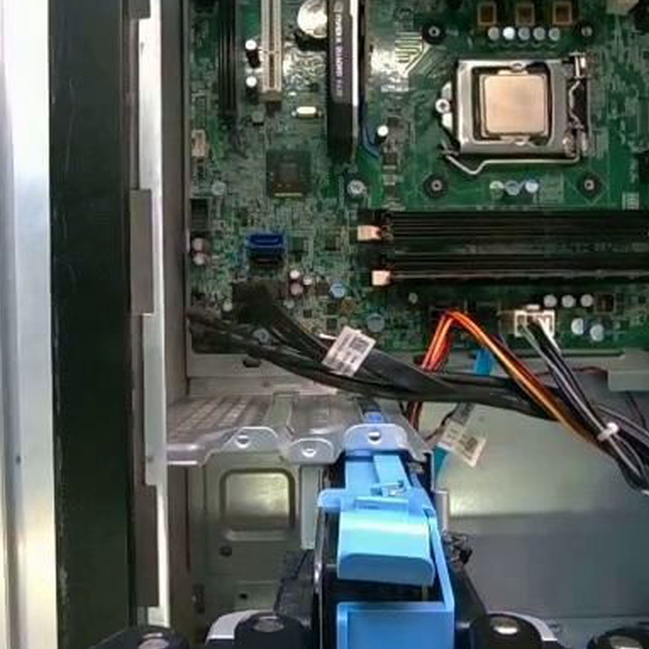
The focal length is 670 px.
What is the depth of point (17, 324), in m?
0.339
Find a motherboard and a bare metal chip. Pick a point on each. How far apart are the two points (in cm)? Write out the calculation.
Motherboard: at (438, 87), depth ≈ 32.6 cm
Bare metal chip: at (514, 95), depth ≈ 32.2 cm
Offset across the image ≈ 3.7 cm
Depth offset = 32.6 - 32.2 = 0.4 cm
Distance = sqrt(offset across the image^2 + depth offset^2) = sqrt(3.7^2 + 0.4^2) = 3.7 cm
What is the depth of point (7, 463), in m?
0.340
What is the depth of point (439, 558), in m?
0.119
